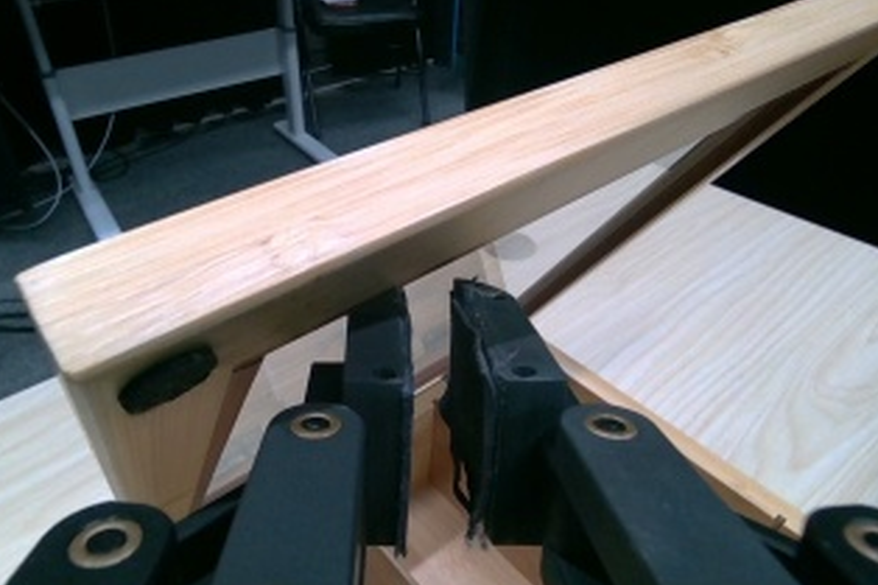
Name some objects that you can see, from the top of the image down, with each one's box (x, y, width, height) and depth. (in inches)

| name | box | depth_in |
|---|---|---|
| black plastic part | [439, 280, 137, 266] | 3.6 |
| black plastic part | [341, 288, 73, 266] | 3.8 |
| black plastic part | [117, 347, 101, 67] | 3.3 |

